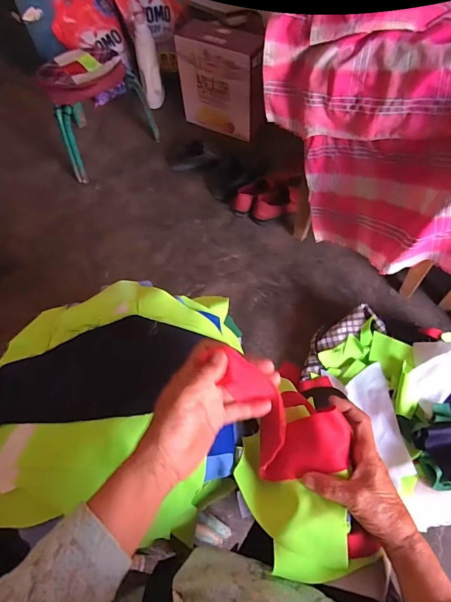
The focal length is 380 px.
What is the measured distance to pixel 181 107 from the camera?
150.0 cm

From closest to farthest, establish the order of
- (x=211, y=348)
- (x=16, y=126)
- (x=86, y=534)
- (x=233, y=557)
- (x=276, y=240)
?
(x=86, y=534), (x=211, y=348), (x=233, y=557), (x=276, y=240), (x=16, y=126)

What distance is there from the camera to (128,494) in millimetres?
309

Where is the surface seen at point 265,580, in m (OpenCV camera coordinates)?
(0.040, 0.277, 0.380)

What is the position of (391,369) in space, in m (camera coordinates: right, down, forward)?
(0.373, 0.154, 0.862)

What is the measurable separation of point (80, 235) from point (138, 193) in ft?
0.746

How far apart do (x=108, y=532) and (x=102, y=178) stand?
1293 mm

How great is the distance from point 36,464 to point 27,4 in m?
1.543

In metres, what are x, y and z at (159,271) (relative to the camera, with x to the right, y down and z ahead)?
(-0.192, -0.086, 1.113)

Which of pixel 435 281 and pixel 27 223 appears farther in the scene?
pixel 27 223

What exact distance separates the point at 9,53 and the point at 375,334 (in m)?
2.034

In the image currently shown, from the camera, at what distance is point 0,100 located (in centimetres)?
151.7

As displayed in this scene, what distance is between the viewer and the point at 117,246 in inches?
45.71

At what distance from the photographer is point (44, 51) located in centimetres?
141.6

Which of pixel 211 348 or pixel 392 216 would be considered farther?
pixel 392 216

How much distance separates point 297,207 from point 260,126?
0.452 metres

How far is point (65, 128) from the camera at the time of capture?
1.187 meters

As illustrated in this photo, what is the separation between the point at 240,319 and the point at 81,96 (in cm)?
85.2

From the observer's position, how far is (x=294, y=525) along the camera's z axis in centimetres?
38.9

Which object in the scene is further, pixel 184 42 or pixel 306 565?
pixel 184 42

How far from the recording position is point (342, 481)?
1.283 feet

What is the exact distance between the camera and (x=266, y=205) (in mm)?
1167

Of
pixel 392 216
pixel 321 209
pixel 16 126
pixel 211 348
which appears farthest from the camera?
pixel 16 126
